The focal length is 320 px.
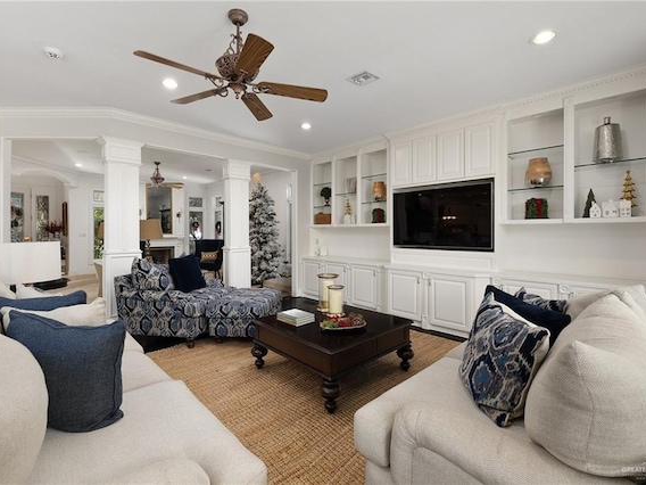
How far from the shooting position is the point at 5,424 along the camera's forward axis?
66cm

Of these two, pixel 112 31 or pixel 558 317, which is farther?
pixel 112 31

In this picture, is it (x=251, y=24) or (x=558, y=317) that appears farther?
(x=251, y=24)

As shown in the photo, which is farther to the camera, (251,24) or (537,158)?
(537,158)

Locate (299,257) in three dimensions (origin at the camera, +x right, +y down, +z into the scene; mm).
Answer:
(-441, 292, 6090)

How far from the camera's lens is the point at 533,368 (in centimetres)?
121

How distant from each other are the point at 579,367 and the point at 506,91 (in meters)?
3.41

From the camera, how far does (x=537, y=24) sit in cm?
228

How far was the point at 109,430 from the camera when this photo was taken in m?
1.15

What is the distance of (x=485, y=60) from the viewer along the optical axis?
2784 mm

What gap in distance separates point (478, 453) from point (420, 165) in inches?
152

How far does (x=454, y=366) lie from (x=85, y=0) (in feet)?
10.6

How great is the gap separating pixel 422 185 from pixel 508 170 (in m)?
1.02

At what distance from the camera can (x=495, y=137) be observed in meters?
3.74

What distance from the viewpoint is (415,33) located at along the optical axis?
2.40 metres

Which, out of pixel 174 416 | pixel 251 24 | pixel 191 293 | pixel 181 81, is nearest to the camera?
pixel 174 416

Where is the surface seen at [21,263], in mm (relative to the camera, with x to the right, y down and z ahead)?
(-2101, 147, 2242)

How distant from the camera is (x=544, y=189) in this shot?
3.64m

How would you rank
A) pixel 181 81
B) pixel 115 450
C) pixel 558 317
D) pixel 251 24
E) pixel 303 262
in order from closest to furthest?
1. pixel 115 450
2. pixel 558 317
3. pixel 251 24
4. pixel 181 81
5. pixel 303 262

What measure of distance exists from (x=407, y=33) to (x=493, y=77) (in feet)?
4.01

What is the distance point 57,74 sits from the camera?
301 centimetres

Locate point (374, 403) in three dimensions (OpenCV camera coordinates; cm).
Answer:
(24, 73, 147)

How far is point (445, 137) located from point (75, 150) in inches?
253
